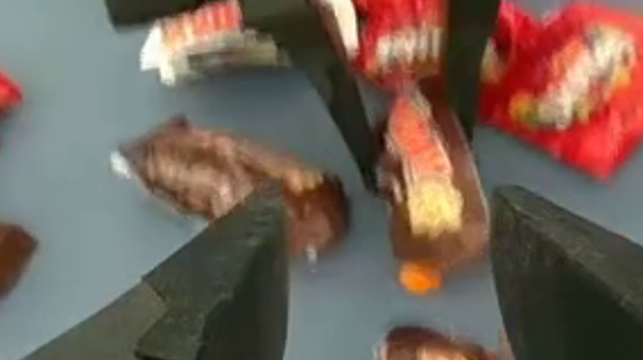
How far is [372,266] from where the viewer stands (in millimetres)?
259

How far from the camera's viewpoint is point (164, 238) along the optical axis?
287 mm

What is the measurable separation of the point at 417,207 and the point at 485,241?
0.083ft

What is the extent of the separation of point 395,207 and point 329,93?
0.155ft

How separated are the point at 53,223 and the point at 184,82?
0.088m

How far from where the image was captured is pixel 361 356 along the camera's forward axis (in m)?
0.239

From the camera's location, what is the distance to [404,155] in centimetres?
24.6

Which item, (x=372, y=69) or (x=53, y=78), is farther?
(x=53, y=78)

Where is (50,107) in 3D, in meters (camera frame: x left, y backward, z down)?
(0.131, -0.354, -0.036)

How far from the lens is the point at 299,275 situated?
0.864ft

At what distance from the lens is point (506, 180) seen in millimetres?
271

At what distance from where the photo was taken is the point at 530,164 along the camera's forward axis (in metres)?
0.274

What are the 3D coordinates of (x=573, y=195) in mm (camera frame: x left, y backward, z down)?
(-89, -261, 5)

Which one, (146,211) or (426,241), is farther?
(146,211)

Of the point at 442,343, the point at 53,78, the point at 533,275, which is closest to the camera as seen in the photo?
the point at 533,275

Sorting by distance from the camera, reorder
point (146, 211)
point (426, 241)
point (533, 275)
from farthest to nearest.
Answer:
1. point (146, 211)
2. point (426, 241)
3. point (533, 275)

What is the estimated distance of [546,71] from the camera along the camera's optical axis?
29.1cm

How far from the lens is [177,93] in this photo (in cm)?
34.1

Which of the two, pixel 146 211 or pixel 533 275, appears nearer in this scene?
pixel 533 275

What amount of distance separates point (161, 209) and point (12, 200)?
7.2cm

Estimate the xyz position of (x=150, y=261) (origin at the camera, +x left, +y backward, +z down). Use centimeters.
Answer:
(6.4, -28.1, 3.0)

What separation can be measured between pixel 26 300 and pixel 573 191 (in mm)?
206

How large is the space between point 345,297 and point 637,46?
0.514ft
